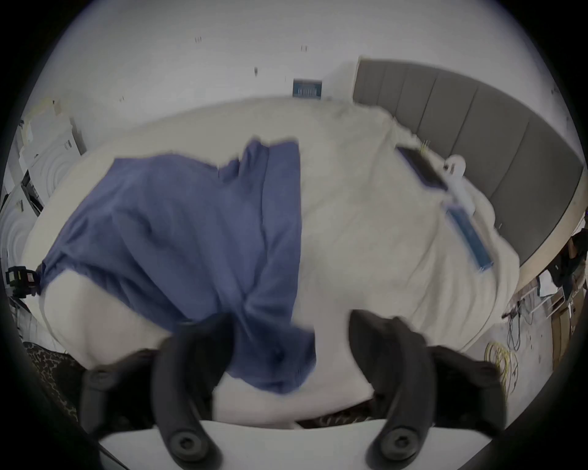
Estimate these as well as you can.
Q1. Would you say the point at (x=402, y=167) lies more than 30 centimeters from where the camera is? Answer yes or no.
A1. Yes.

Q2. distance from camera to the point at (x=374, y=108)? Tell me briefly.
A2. It's about 63.7 centimeters away.

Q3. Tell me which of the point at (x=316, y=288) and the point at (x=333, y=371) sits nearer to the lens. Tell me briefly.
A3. That's the point at (x=333, y=371).

